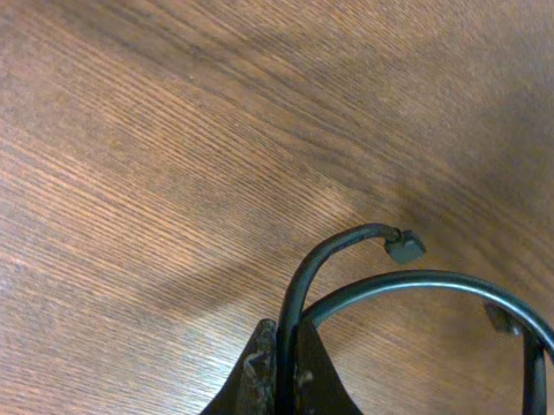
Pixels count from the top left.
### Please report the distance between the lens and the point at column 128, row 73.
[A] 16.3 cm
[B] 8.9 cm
[A] 16.3 cm

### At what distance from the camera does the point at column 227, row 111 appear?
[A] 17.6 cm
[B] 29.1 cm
[A] 17.6 cm

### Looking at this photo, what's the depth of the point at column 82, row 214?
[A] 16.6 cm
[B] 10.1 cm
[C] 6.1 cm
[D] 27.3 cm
[A] 16.6 cm

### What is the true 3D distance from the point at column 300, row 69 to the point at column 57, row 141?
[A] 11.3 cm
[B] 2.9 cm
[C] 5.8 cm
[A] 11.3 cm

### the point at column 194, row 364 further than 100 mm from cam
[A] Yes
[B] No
[A] Yes

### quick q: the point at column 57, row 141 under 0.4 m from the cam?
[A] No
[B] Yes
[B] Yes

